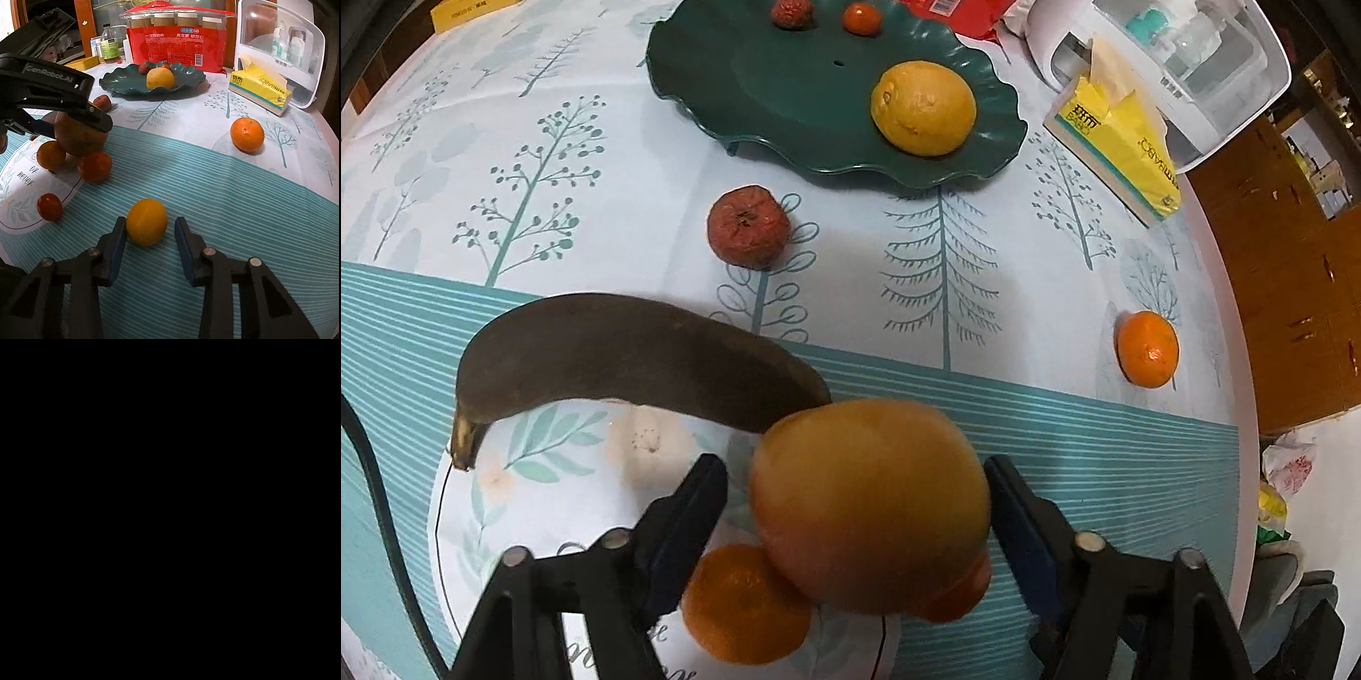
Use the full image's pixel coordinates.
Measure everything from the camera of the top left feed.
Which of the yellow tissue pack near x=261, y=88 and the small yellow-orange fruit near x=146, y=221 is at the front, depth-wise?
small yellow-orange fruit
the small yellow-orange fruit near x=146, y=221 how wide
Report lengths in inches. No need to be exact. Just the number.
1
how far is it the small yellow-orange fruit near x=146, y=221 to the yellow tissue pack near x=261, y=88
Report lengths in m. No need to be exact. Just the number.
0.33
